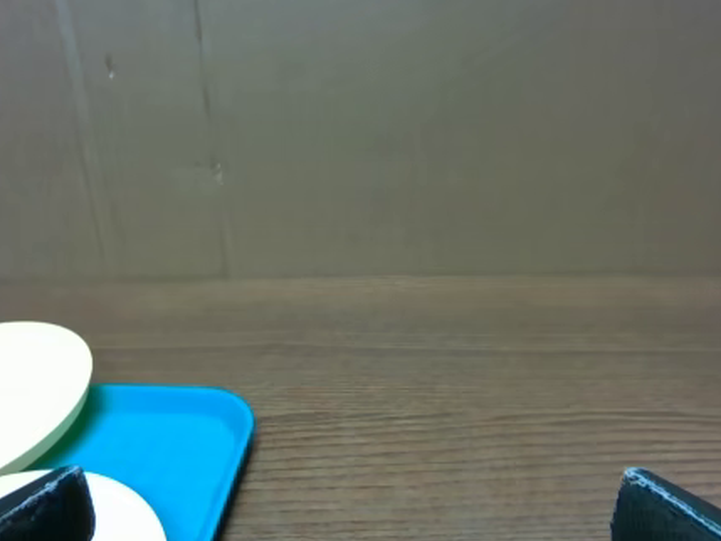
tcp to the blue plate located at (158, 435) along the approach axis, how far
A. 456 millimetres
B. 237 millimetres
B
Lateral offset, tool tip to the blue plate?
A. left by 137 millimetres
B. right by 137 millimetres
A
